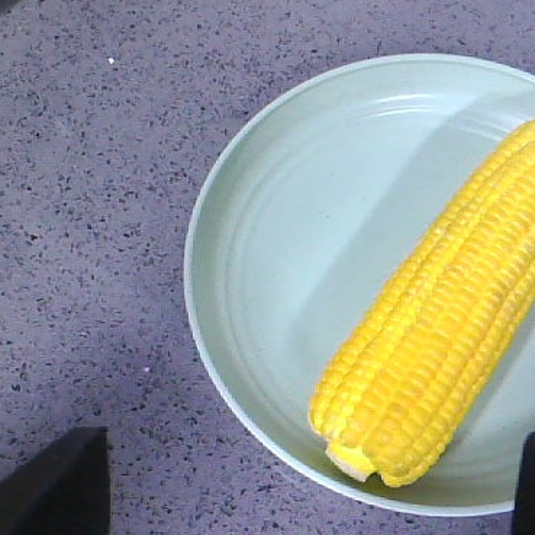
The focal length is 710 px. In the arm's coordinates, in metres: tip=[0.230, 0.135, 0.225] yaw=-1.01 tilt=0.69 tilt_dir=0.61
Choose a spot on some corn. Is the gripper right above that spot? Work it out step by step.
Corn: pixel (403, 380)
Spot straight below the gripper: (327, 510)
Error right in the picture ~ 0.026 m
Error up in the picture ~ 0.041 m
Picture right, in the arm's axes = (cos(yaw), sin(yaw)) = (cos(-1.01), sin(-1.01)) = (0.532, -0.847)
Picture up, in the arm's axes = (-sin(yaw), cos(yaw)) = (0.847, 0.532)
Move = error right * picture right + error up * picture up = 0.026 * (0.532, -0.847) + 0.041 * (0.847, 0.532) = (0.049, 0.000) m
Goal = tip + move = (0.230, 0.135) + (0.049, 0.000) = (0.279, 0.135) m
Distance to move = sqrt(0.049**2 + 0.000**2) = 0.049 m
Lined up (within 0.02 m)? 0.049 >= 0.02, so no
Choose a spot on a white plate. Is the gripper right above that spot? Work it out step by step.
White plate: pixel (324, 192)
Spot straight below the gripper: (327, 510)
Error right in the picture ~ -0.003 m
Error up in the picture ~ 0.136 m
Picture right, in the arm's axes = (cos(yaw), sin(yaw)) = (cos(-1.01), sin(-1.01)) = (0.532, -0.847)
Picture up, in the arm's axes = (-sin(yaw), cos(yaw)) = (0.847, 0.532)
Move = error right * picture right + error up * picture up = -0.003 * (0.532, -0.847) + 0.136 * (0.847, 0.532) = (0.114, 0.075) m
Goal = tip + move = (0.230, 0.135) + (0.114, 0.075) = (0.344, 0.210) m
Distance to move = sqrt(0.114**2 + 0.075**2) = 0.136 m
Lined up (within 0.02 m)? 0.136 >= 0.02, so no
